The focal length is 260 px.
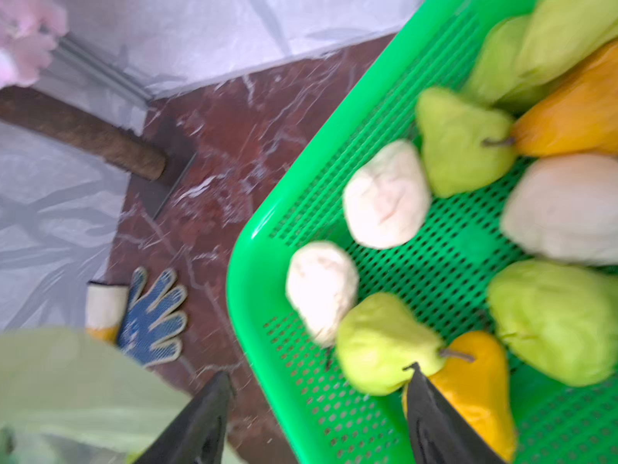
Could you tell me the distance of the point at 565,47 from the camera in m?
0.147

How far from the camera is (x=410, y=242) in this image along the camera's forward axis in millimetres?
253

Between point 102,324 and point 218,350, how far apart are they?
233mm

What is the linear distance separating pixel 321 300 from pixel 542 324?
147 millimetres

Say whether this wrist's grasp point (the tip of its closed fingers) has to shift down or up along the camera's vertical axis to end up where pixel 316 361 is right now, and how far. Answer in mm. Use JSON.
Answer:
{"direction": "down", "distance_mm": 57}

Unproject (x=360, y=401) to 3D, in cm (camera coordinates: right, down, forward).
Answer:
(4.4, 13.6, 22.3)

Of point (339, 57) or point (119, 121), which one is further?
point (119, 121)

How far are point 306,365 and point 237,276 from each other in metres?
0.094

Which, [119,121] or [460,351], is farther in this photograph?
[119,121]

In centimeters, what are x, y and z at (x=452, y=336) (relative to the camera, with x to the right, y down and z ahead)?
(12.5, 8.5, 22.3)

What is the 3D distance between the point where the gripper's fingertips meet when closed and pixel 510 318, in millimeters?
144

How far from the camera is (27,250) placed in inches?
19.00

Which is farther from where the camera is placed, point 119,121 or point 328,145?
point 119,121

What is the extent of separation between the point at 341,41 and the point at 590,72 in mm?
290

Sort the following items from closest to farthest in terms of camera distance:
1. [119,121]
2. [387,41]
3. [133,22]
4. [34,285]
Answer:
[387,41] < [133,22] < [34,285] < [119,121]

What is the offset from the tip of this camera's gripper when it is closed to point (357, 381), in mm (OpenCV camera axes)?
(35, 59, 108)

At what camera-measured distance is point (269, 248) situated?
24.9 cm

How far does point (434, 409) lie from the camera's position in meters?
0.072

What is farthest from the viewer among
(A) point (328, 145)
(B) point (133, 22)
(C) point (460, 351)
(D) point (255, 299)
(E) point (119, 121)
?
(E) point (119, 121)

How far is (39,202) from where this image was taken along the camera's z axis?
0.491 meters

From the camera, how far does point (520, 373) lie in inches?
7.76

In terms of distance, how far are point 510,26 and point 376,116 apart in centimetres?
11.0

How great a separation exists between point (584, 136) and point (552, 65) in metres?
0.044

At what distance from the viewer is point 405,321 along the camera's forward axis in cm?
19.5

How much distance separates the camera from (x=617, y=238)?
0.467 ft

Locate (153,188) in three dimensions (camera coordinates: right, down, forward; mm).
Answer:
(-290, -75, 494)

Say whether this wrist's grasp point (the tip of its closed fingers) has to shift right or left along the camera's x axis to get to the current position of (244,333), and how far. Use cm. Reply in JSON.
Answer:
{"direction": "left", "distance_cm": 5.8}
